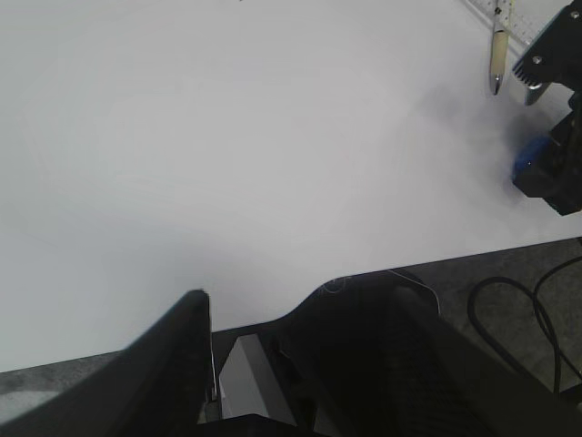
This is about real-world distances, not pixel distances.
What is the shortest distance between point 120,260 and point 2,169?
0.328ft

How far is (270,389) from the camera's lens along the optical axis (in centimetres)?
81.4

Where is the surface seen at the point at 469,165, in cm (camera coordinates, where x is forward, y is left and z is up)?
(38.8, -15.4, 3.3)

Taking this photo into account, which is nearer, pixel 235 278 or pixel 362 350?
pixel 235 278

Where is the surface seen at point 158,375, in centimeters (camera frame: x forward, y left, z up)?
(7.8, 2.3, -3.0)

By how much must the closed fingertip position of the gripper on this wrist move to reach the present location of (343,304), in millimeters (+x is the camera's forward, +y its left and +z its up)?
(735, -97, -161)

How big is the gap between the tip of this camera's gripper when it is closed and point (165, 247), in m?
0.23

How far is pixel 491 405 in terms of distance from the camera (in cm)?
6.9

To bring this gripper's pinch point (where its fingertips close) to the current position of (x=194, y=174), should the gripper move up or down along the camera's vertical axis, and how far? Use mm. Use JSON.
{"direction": "up", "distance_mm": 54}

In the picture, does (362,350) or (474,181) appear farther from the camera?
(362,350)

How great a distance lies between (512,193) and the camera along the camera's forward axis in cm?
39.8

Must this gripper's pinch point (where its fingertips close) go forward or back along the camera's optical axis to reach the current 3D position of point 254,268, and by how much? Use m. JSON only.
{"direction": "forward", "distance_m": 0.228}

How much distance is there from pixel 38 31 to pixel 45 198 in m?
0.12

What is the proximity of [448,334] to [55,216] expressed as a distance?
300 mm

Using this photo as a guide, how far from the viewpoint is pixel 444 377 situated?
0.08 metres

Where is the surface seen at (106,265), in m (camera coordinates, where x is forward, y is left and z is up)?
(0.324, 0.133, -0.044)

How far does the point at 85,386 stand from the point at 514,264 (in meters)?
1.62

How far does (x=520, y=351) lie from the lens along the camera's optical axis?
1.50m

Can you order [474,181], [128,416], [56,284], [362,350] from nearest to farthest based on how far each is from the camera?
1. [128,416]
2. [56,284]
3. [474,181]
4. [362,350]

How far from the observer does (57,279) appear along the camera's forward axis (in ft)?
1.04

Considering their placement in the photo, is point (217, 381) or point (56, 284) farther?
point (217, 381)

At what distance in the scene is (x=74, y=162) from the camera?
1.049 feet

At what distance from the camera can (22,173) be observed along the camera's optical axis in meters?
0.31

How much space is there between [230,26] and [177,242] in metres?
0.17

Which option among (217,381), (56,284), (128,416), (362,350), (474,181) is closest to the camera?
(128,416)

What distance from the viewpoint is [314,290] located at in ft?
1.19
